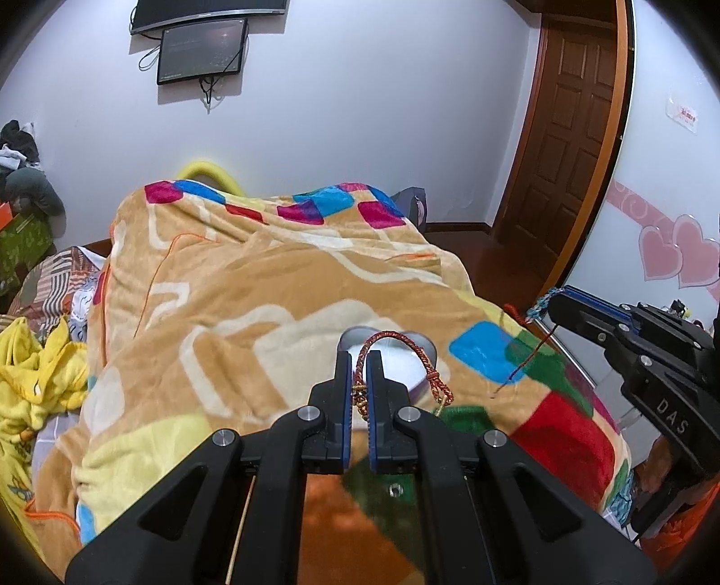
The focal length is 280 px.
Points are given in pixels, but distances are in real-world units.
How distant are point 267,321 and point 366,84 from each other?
139.2 cm

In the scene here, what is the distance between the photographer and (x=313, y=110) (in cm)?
115.4

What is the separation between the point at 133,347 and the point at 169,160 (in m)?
1.197

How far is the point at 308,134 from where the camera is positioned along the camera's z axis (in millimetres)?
1224

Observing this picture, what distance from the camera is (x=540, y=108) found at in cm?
133.8

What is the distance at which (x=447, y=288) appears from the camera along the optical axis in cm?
43.5

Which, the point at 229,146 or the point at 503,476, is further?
the point at 229,146

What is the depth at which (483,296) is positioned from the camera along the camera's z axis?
1465 millimetres

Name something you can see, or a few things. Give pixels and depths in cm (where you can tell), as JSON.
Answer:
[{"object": "small ring", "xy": [395, 489]}, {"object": "patchwork blanket", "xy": [270, 288], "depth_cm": 33.4}, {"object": "door", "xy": [567, 149], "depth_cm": 126.2}, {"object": "red-and-gold braided bracelet", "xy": [407, 347]}]

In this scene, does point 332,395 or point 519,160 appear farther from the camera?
point 519,160

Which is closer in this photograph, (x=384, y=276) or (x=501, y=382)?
(x=501, y=382)

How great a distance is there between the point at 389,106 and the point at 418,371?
58.57 inches

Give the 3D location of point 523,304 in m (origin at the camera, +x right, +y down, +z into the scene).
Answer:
(0.976, 0.088, 1.454)

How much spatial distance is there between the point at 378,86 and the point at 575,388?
4.981 feet

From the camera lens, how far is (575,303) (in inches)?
4.48

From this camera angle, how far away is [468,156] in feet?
5.491

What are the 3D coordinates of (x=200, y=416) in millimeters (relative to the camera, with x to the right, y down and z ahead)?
(-123, 97, 171)

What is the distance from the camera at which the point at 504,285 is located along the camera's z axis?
1589mm
